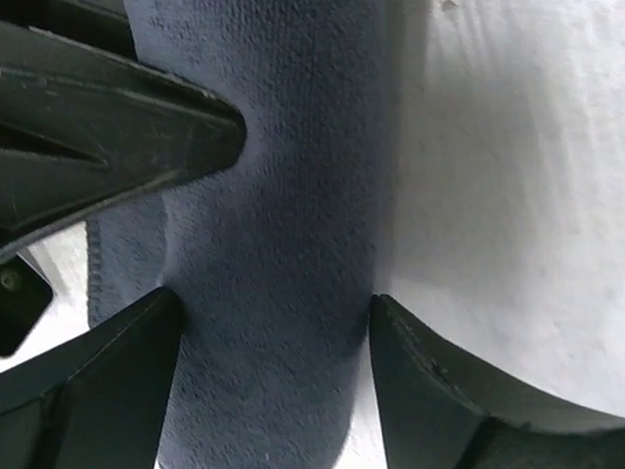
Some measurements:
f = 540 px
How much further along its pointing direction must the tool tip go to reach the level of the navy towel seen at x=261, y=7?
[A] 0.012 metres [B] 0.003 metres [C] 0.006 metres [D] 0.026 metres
D
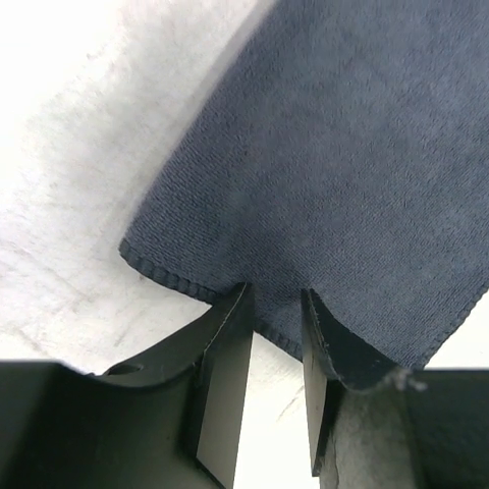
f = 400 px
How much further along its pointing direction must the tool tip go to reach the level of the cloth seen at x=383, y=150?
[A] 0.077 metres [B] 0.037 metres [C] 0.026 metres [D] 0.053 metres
B
